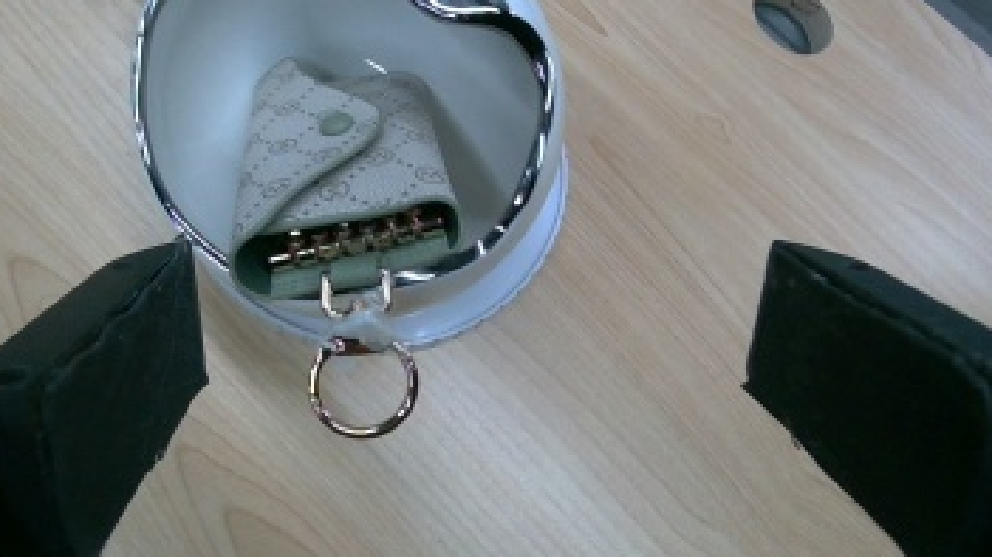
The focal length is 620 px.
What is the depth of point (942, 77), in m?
0.348
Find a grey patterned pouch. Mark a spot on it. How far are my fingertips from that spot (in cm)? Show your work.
Where the fingertips would meet: pixel (471, 261), depth ~ 11.2 cm
Grey patterned pouch: pixel (346, 202), depth ~ 16.5 cm
Ahead = object depth - fingertip depth = 16.5 - 11.2 = 5.3 cm
Right of the fingertips ~ -2.9 cm
Down from the fingertips ~ -1.3 cm
Total distance = sqrt(ahead**2 + right**2 + down**2) = sqrt(5.3**2 + (-2.9)**2 + (-1.3)**2) = 6.2 cm
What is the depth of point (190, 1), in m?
0.196
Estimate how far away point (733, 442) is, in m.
0.257
